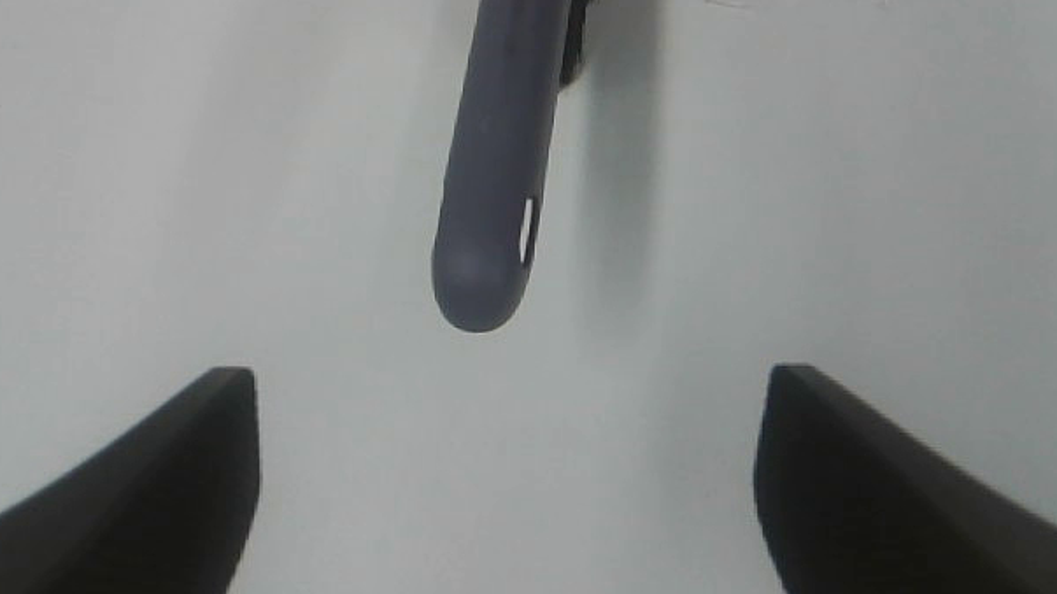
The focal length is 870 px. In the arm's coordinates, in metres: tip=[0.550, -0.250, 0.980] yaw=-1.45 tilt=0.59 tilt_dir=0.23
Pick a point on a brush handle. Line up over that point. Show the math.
Brush handle: pixel (505, 109)
Spot straight below the gripper: (536, 410)
Error right in the image ~ -0.006 m
Error up in the image ~ 0.086 m
Image right, in the arm's axes = (cos(yaw), sin(yaw)) = (cos(-1.45), sin(-1.45)) = (0.121, -0.993)
Image up, in the arm's axes = (-sin(yaw), cos(yaw)) = (0.993, 0.121)
Move = error right * image right + error up * image up = -0.006 * (0.121, -0.993) + 0.086 * (0.993, 0.121) = (0.085, 0.016) m
Target = tip + move = (0.550, -0.250) + (0.085, 0.016) = (0.635, -0.234) m
Distance to move = sqrt(0.085**2 + 0.016**2) = 0.086 m
Lined up before moving (within 0.02 m)? 0.086 >= 0.02, so no
